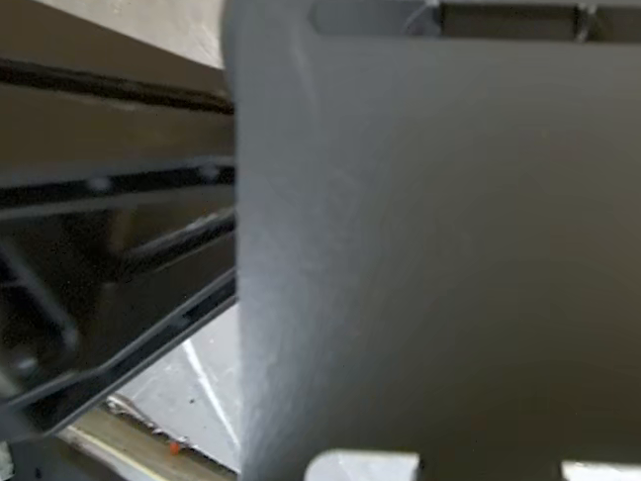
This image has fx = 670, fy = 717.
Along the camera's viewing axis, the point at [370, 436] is 0.07 metres out.
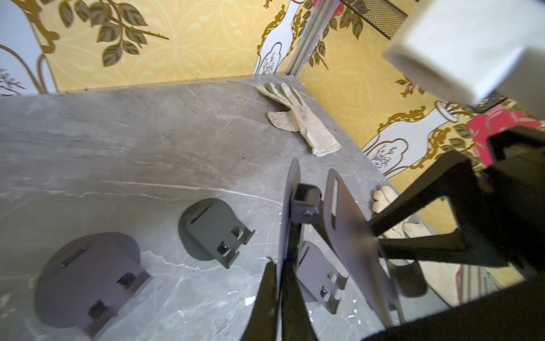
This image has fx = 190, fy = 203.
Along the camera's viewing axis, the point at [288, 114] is 0.49 metres out.
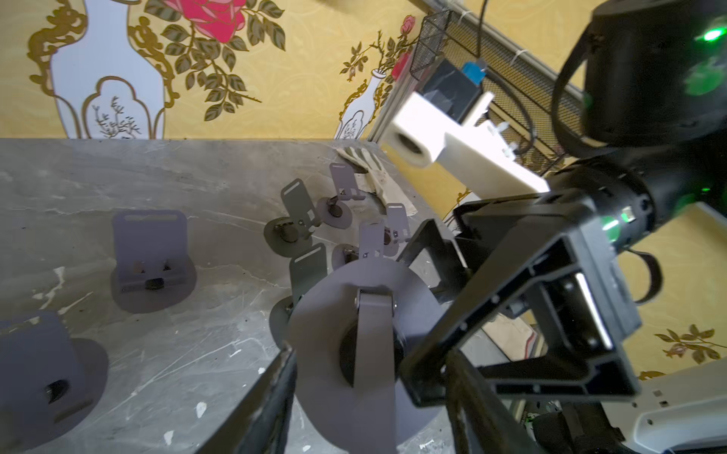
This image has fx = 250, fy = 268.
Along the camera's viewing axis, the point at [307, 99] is 0.63 metres out.
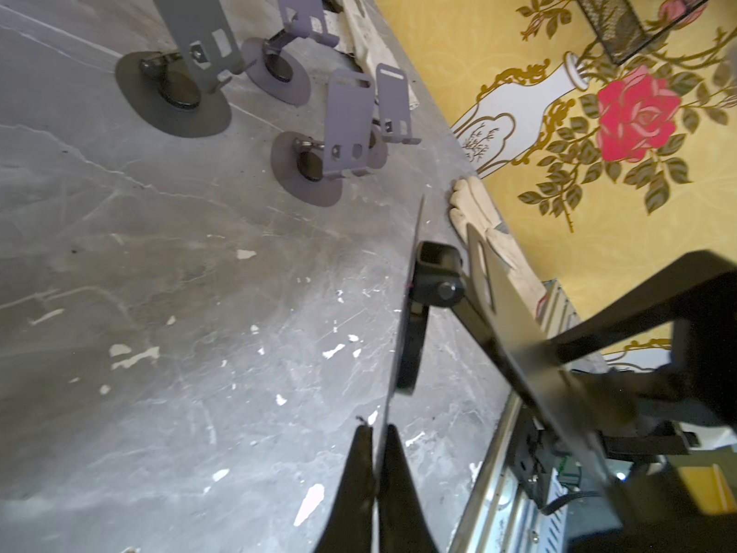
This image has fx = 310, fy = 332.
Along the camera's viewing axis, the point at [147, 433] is 0.18 metres out.
